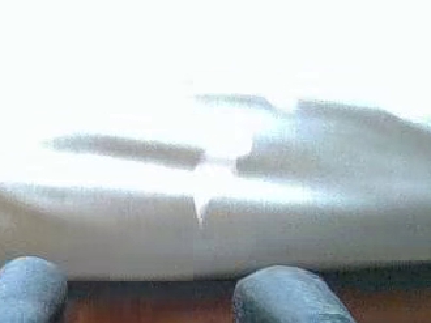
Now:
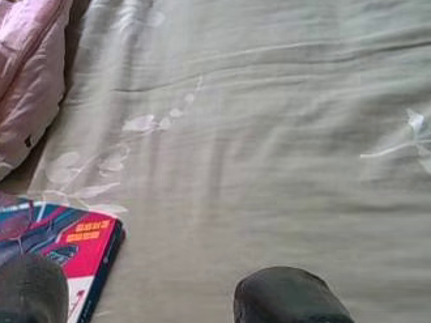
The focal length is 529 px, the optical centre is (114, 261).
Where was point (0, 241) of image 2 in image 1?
out of view
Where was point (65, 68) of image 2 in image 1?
out of view
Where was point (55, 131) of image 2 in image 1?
out of view
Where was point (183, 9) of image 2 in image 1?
out of view
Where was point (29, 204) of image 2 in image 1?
out of view
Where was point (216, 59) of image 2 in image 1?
out of view
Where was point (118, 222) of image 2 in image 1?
out of view
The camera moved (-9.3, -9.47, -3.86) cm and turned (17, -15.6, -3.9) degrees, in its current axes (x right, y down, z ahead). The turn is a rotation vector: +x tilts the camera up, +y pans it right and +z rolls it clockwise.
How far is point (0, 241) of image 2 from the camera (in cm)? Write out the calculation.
In image 1: out of view, so can't triangulate
Depth ≈ 44.9 cm
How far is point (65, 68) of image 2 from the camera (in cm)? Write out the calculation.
In image 1: out of view, so can't triangulate
Depth ≈ 49.9 cm
